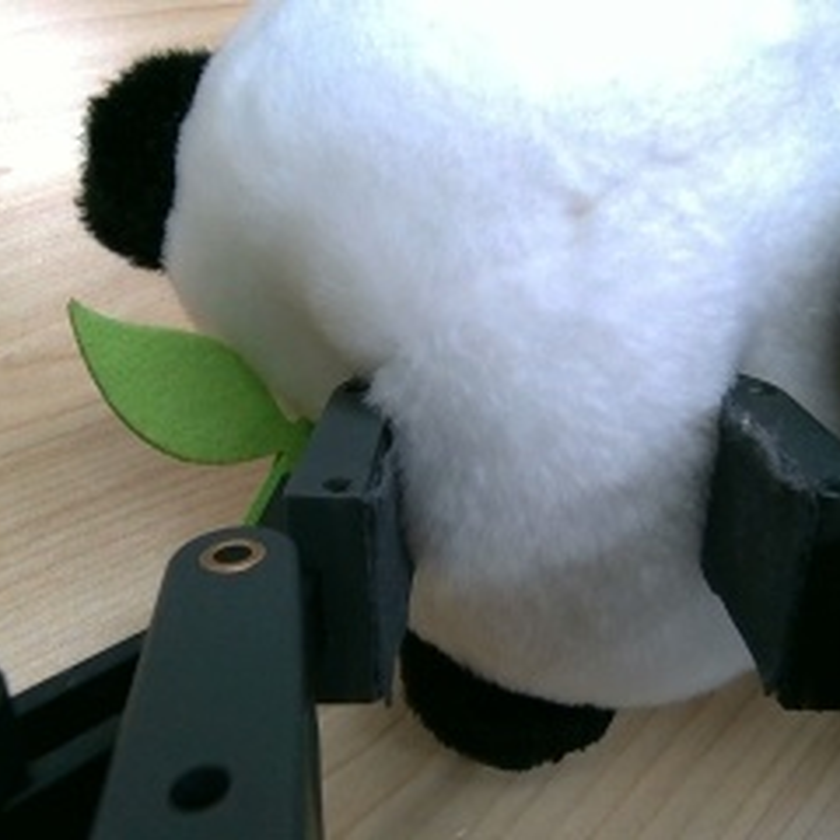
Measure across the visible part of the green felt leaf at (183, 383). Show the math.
Physical span ≈ 2.1 cm
Opposite edges: (165, 452), (197, 334)
Apparent span = √((197 − 165)² + (452 − 334)²) = 122 px
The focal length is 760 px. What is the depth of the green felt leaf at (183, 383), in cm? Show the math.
Distance = focal length × physical span ÷ apparent span = 760 × 2.1 ÷ 122 = 13.1 cm
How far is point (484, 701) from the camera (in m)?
0.131
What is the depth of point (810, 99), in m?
0.105
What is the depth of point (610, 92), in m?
0.100
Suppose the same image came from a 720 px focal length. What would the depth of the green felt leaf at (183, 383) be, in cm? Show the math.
Distance = focal length × physical span ÷ apparent span = 720 × 2.1 ÷ 122 = 12.4 cm
